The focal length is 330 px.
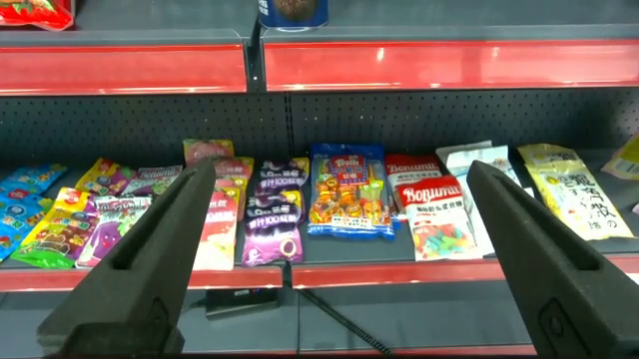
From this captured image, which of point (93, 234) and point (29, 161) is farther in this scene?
point (29, 161)

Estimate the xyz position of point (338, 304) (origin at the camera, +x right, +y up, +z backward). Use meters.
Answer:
(0.052, -0.330, -0.913)

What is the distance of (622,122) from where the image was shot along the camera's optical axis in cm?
75.4

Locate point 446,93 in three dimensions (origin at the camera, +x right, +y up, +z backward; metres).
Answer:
(0.267, 0.197, -0.689)

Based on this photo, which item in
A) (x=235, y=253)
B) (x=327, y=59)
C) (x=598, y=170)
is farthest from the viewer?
(x=598, y=170)

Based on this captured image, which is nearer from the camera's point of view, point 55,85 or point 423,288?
point 55,85

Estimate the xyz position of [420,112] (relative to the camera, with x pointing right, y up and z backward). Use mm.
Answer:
(220, 162, -715)

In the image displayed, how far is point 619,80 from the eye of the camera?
295 mm

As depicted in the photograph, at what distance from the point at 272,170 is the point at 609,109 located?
2.523ft

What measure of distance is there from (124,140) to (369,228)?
575 mm

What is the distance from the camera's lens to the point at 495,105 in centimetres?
71.5

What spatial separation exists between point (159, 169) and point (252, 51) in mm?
544

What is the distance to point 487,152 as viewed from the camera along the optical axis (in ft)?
2.285

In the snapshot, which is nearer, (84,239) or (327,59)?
(327,59)

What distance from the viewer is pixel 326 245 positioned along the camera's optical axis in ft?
1.974

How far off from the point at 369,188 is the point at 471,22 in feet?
1.284

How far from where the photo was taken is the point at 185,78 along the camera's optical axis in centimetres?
28.7

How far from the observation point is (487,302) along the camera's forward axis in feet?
3.123

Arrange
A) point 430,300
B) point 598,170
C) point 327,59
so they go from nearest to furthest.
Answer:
1. point 327,59
2. point 598,170
3. point 430,300

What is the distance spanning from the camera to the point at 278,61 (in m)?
0.281

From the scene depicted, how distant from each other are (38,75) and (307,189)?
463mm

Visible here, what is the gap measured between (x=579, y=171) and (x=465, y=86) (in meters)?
0.601

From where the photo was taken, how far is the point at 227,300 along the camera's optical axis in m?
0.893
